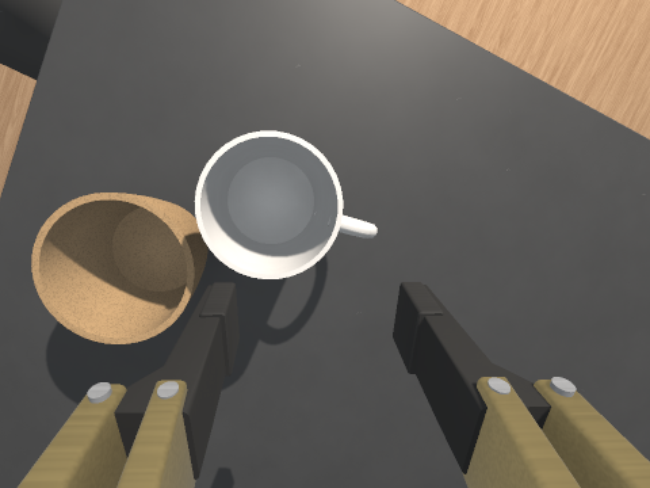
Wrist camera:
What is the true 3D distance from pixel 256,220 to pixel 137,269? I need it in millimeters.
114
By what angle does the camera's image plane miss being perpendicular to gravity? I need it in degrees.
13
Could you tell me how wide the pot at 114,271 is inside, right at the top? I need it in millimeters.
91
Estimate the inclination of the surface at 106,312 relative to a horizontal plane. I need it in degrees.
86
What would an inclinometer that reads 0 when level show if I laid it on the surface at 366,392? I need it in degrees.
0
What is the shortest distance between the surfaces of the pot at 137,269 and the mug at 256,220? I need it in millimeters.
18
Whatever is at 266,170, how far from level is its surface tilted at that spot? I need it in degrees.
0
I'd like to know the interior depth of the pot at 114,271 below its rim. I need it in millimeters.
81
